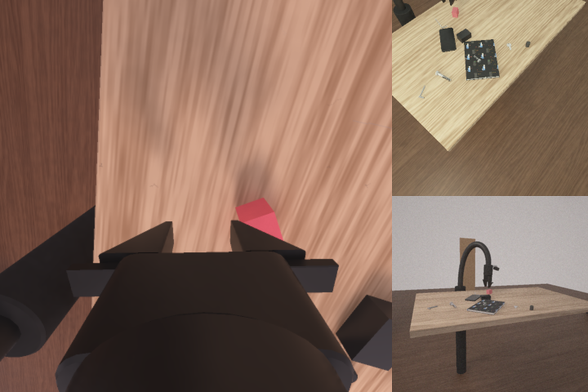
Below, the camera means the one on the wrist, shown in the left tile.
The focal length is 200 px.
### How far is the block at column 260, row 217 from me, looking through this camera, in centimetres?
Depth: 14.5 cm.

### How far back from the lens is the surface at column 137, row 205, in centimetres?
Approximately 18.1 cm.

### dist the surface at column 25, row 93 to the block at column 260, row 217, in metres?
1.172 m or so.

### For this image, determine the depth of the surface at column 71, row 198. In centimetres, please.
The depth is 104.9 cm.

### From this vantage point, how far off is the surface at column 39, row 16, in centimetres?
Roughly 80.1 cm from the viewpoint.

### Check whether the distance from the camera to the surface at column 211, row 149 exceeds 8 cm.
yep

